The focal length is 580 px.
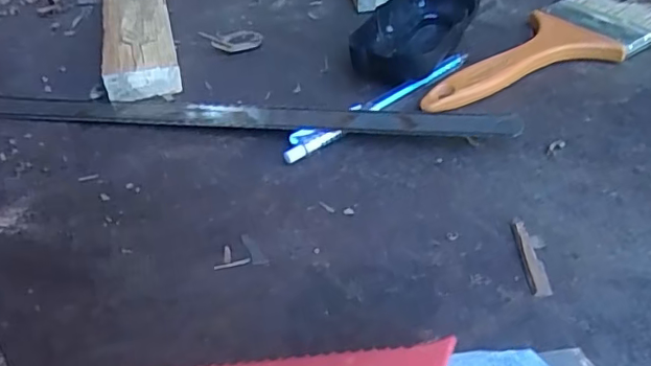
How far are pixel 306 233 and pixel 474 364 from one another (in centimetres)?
9.5

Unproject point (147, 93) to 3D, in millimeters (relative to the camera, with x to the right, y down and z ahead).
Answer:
(-103, -52, 342)

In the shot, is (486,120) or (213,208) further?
(486,120)

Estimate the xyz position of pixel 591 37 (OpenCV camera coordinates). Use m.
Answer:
(0.163, -0.089, 0.348)

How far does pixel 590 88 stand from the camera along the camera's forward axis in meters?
0.328

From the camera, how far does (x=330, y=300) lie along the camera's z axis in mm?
222

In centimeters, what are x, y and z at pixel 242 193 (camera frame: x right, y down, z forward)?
(-3.8, 0.5, 27.2)

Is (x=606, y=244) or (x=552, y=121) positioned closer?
(x=606, y=244)

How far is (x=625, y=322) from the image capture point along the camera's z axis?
20.5 cm

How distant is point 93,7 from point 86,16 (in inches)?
0.49

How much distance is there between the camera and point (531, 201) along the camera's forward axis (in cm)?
25.6

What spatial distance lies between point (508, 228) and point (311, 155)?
101mm

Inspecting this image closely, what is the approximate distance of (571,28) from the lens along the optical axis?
1.179 ft

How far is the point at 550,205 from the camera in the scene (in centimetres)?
25.3

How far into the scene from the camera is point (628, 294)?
0.702 feet

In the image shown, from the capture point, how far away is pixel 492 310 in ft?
0.700

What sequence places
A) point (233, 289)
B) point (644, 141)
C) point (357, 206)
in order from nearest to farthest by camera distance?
point (233, 289) < point (357, 206) < point (644, 141)

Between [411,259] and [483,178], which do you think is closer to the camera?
[411,259]

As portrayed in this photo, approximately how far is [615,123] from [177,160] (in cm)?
22.7

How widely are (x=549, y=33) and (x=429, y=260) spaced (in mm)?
200

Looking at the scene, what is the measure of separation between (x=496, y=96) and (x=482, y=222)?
0.345ft

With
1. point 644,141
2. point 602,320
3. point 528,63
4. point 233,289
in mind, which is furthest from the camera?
point 528,63

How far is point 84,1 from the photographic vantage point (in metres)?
0.460
